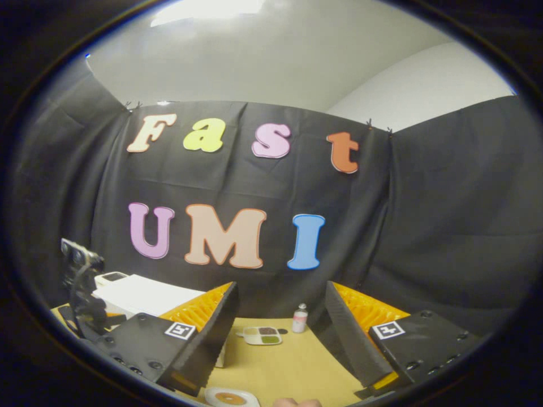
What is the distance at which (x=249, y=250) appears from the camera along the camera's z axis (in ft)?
2.640

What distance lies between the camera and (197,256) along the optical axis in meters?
0.771

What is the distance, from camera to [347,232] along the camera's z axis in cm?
87.5

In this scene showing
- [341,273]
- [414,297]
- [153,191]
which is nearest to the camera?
[414,297]

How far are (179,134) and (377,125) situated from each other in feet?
4.763

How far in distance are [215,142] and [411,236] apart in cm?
111.4

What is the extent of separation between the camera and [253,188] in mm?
849

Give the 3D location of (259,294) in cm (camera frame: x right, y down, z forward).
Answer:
(-6.7, 50.3, 78.1)

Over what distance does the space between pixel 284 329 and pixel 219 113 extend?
1.313 metres

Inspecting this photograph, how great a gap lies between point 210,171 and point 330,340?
132.7 cm

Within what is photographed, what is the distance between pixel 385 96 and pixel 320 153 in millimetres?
1071

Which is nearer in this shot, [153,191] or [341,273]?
[153,191]

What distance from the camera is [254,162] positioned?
867mm

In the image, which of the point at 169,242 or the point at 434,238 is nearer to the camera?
the point at 434,238

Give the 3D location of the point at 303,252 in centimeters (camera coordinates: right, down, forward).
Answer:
(15.3, 27.0, 84.1)

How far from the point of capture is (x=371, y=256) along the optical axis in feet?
2.903

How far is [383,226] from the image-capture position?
0.885 meters

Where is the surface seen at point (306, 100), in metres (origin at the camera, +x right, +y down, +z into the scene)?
(0.443, -1.563, 2.040)

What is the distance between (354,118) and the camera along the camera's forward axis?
154.2cm

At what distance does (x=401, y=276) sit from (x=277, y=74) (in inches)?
91.78

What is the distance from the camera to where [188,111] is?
85.9cm

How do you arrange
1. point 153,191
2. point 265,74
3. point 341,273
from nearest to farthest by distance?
point 153,191 < point 341,273 < point 265,74

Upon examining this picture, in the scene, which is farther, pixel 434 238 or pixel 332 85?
pixel 332 85
